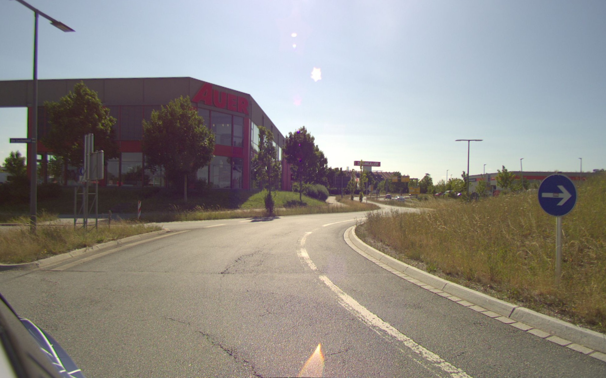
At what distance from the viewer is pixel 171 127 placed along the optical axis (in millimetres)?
22958

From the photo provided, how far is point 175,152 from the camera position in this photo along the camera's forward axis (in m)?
22.3

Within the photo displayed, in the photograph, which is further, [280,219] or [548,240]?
[280,219]

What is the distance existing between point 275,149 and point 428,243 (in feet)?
48.1

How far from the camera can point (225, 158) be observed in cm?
3641

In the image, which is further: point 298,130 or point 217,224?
point 298,130

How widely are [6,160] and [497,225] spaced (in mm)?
66949

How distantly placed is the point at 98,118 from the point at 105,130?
3.68 feet

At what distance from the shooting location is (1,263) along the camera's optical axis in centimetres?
645

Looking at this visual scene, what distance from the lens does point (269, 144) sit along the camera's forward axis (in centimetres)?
2191

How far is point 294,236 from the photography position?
10.6 m

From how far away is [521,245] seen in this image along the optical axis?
6620 millimetres

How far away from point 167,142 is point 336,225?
14.9 meters

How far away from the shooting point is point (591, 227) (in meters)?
6.45

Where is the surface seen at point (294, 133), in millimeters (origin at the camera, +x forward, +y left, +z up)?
(34702, 464, 5832)

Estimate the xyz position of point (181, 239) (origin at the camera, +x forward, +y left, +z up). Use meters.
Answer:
(10.29, 3.83, -1.65)

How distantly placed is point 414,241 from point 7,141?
11.9m

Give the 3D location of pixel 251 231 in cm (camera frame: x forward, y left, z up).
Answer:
(1225, 181, -166)

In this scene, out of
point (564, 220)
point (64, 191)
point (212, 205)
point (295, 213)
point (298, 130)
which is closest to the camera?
point (564, 220)

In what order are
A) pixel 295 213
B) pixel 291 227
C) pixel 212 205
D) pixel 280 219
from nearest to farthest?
pixel 291 227 → pixel 280 219 → pixel 295 213 → pixel 212 205

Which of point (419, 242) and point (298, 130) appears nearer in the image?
point (419, 242)

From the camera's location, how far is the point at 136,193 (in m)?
28.9

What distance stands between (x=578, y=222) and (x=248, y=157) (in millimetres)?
31909
